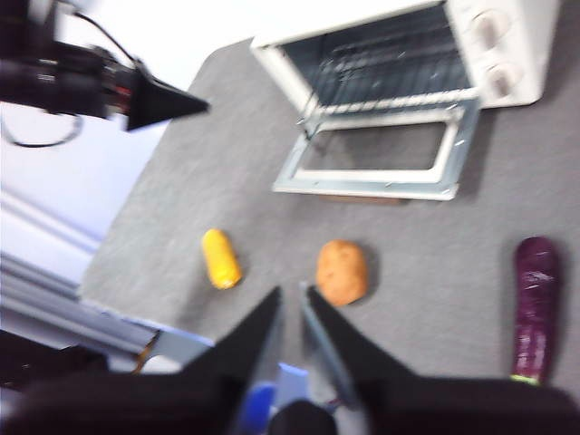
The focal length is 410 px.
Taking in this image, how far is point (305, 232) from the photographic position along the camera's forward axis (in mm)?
640

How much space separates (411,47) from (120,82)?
0.453m

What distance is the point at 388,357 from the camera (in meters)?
0.085

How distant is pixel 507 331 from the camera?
0.420 metres

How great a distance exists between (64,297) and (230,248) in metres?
1.153

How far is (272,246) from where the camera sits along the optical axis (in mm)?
664

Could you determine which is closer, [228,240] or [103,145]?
[228,240]

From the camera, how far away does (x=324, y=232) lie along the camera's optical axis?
619 mm

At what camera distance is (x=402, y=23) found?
619 mm

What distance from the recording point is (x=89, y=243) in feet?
5.217

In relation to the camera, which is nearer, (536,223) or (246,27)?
(536,223)

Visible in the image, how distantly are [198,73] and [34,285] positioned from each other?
961 mm

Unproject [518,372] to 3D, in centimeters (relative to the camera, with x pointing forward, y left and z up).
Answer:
(37.6, -20.3, -14.3)

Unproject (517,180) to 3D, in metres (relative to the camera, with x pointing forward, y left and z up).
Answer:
(0.496, -0.266, 0.043)

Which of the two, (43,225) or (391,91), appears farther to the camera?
(43,225)

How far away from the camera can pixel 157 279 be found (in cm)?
78.3

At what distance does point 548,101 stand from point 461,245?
22.3cm

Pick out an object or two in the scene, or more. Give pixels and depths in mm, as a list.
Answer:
- orange-brown potato [342, 272]: 500 mm
- small yellow vegetable [220, 258]: 662 mm
- cream-white oven [412, 54]: 637 mm
- dark purple eggplant [534, 303]: 385 mm
